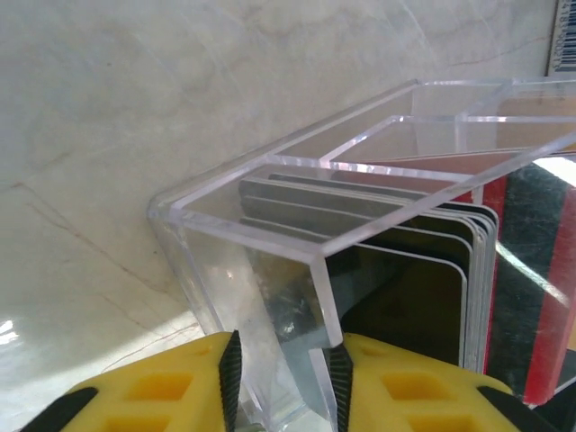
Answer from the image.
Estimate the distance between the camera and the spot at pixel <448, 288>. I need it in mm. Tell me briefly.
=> Its depth is about 67 mm.
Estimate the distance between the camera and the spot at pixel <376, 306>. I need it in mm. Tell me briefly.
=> Its depth is about 78 mm.
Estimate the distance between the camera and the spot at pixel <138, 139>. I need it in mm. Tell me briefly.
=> Its depth is about 79 mm.
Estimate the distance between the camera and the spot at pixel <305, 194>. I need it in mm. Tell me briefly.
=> Its depth is about 75 mm.
